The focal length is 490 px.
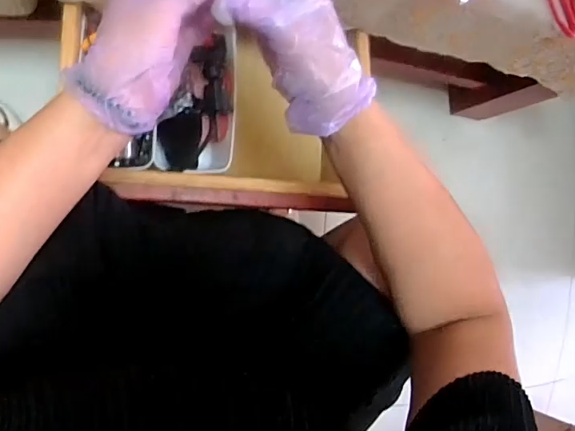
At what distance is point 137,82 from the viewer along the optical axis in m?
0.276

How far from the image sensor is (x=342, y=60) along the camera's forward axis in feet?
1.079

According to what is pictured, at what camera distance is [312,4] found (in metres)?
0.316

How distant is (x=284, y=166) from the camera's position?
69.1 cm

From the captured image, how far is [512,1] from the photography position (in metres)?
0.485

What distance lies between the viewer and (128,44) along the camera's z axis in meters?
0.267

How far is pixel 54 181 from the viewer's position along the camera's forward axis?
278 mm
